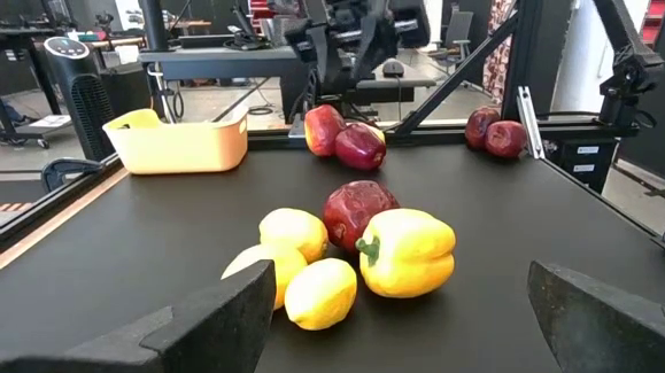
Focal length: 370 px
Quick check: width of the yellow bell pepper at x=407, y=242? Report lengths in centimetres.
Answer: roughly 7.7 cm
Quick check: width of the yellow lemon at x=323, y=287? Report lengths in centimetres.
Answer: roughly 5.5 cm
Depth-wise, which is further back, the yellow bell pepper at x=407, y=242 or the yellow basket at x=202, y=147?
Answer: the yellow basket
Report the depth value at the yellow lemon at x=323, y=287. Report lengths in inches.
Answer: roughly 11.4 in
